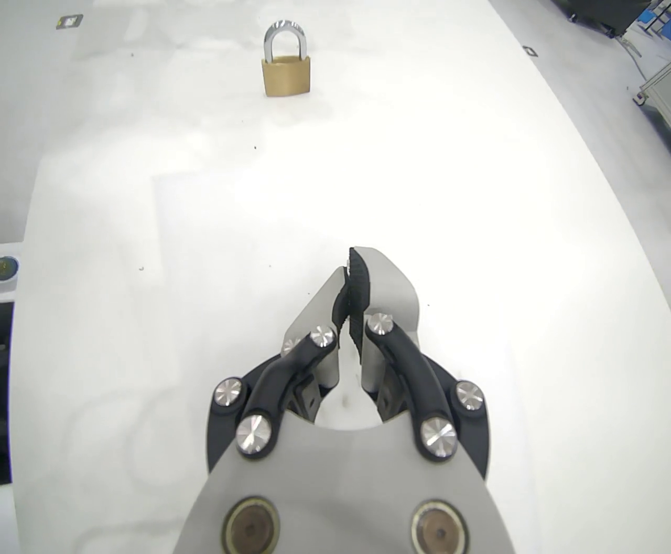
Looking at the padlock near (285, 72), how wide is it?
4.3 centimeters
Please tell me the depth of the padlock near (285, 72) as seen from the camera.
23.2 centimeters
